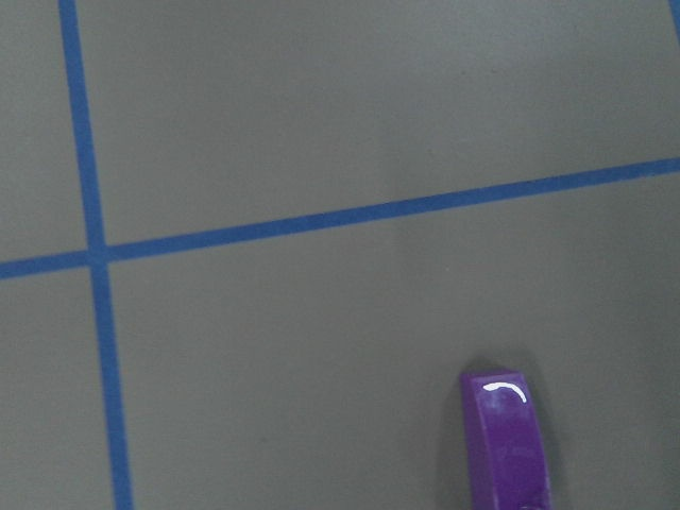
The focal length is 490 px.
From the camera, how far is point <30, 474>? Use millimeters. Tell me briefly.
By my estimate, point <30, 474> is 269 millimeters from the camera.
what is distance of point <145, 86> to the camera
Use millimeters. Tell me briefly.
The distance between the lens and point <145, 86> is 299 millimeters.
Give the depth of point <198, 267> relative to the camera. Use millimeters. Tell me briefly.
Point <198, 267> has a depth from the camera of 291 millimeters.
